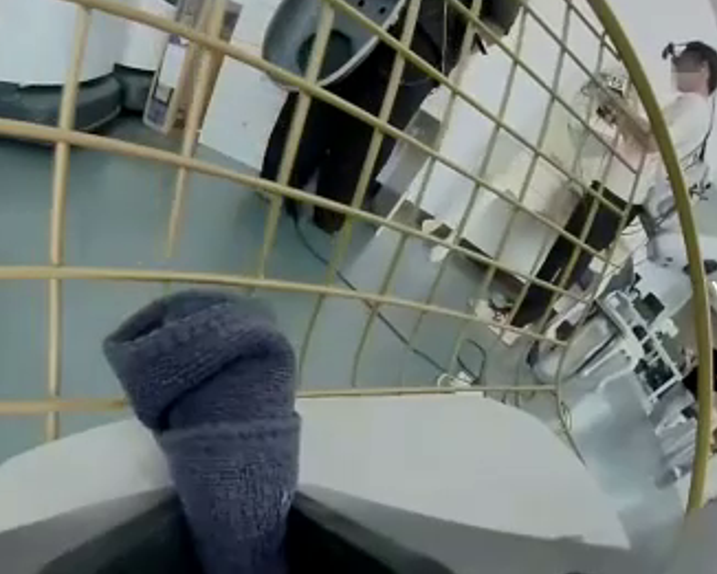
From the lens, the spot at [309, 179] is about 1.4 m away.
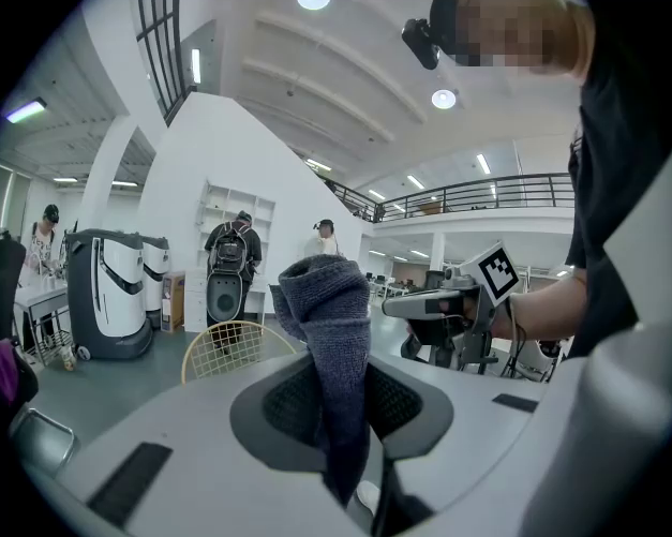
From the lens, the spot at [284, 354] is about 1.7 m away.
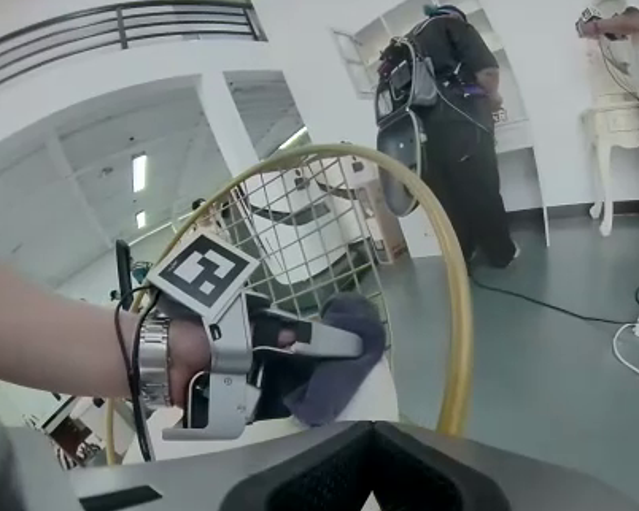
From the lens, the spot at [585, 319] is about 0.5 m away.
